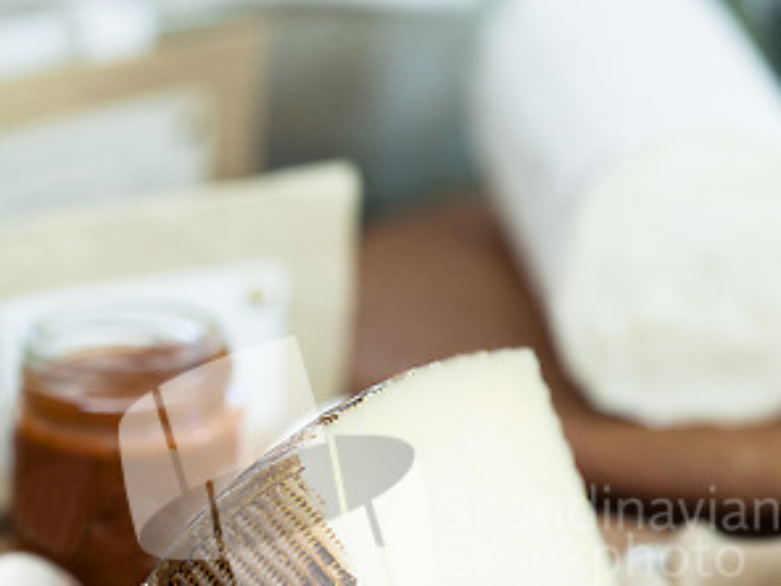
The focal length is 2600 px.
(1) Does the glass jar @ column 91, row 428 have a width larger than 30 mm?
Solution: yep
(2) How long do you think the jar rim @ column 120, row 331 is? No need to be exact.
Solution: 50 mm
